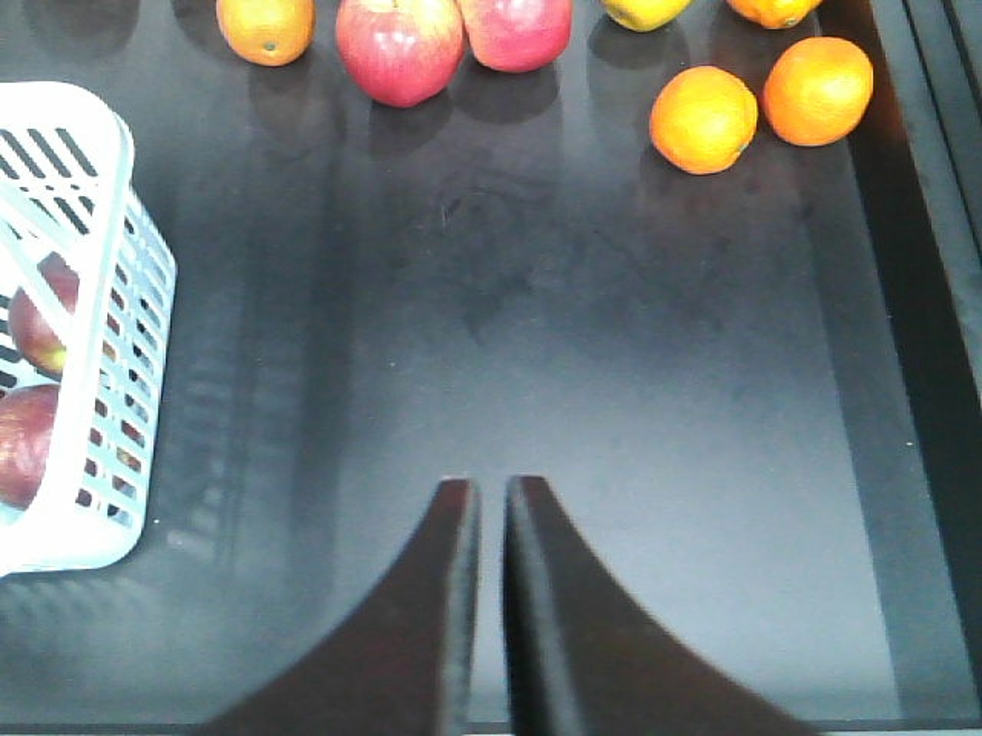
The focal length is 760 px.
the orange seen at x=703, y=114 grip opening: 70 millimetres
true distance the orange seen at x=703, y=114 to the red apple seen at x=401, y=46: 217 millimetres
